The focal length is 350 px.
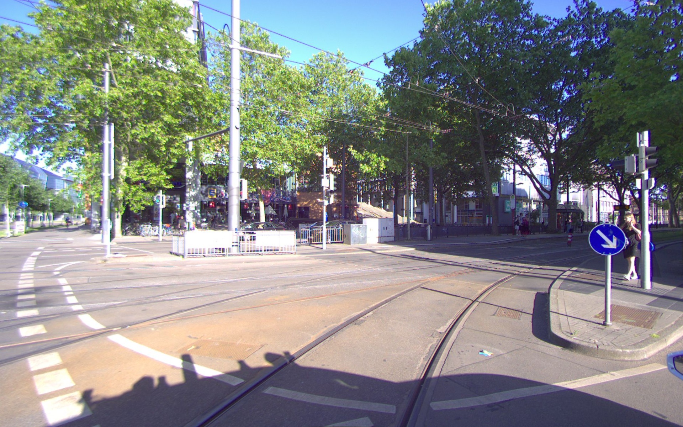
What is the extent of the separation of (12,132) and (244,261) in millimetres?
23533

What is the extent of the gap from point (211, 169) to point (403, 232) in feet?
68.0

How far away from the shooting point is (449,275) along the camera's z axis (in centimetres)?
882

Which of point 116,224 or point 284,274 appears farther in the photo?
point 116,224

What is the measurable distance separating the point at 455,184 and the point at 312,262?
4730 centimetres

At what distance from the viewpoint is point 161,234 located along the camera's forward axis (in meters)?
26.6

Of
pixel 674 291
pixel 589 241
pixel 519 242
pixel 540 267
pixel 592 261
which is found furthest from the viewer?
pixel 519 242

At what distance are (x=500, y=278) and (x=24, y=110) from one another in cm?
3052

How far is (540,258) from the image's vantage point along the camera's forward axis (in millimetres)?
12827

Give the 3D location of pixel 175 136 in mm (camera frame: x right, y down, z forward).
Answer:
(-12907, -5846, 26806)

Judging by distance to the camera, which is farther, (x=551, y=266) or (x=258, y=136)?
(x=258, y=136)

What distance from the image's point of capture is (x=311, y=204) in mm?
68094

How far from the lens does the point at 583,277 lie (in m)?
8.63

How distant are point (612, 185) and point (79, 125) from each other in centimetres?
6335

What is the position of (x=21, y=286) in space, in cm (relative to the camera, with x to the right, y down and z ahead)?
(-668, 141, 725)

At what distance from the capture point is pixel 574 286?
24.4 feet

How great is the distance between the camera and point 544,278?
8540 millimetres

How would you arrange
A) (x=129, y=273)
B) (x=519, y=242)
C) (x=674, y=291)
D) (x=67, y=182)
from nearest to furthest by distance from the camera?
(x=674, y=291) → (x=129, y=273) → (x=519, y=242) → (x=67, y=182)

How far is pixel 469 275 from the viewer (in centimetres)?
884

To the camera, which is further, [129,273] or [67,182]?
[67,182]

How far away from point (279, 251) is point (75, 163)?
21.2m

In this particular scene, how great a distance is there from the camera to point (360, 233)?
19.8 m

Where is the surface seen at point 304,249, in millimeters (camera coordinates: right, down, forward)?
(-1736, 1389, 15290)
